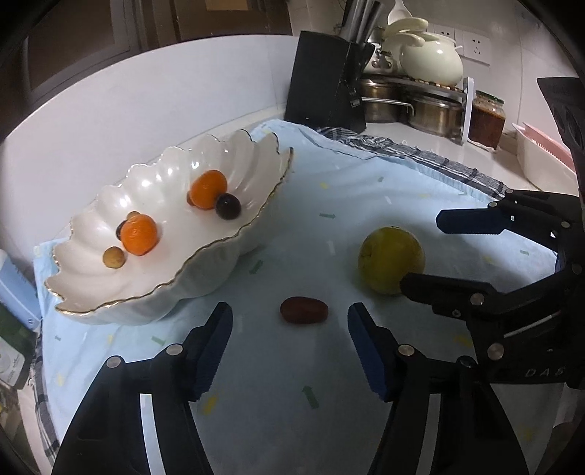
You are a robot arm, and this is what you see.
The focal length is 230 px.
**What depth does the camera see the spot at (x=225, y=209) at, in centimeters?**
Roughly 22 cm.

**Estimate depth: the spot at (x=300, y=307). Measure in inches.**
Roughly 6 in.

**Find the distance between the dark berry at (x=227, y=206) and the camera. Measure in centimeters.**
Roughly 22 cm.

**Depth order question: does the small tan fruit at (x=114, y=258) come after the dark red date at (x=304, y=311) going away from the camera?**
Yes.

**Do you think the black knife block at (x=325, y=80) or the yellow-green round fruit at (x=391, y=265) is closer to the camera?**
The yellow-green round fruit.

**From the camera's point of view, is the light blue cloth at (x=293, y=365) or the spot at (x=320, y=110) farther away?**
The spot at (x=320, y=110).

